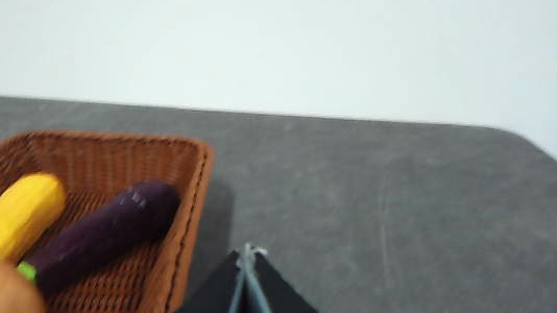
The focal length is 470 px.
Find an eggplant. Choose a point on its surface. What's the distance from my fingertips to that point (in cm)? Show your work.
Where the fingertips would meet: at (249, 260), depth ≈ 13.4 cm
Eggplant: at (139, 217), depth ≈ 36.8 cm
Forward = object depth - fingertip depth = 36.8 - 13.4 = 23.4 cm
Right of the fingertips ≈ -8.7 cm
Down from the fingertips ≈ 1.2 cm
Distance = √(forward² + right² + down²) = √(23.4² + (-8.7)² + 1.2²) = 25.0 cm
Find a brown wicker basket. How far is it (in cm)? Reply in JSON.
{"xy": [120, 302], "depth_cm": 32.6}
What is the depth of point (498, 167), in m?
0.615
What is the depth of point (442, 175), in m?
0.580
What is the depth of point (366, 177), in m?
0.566
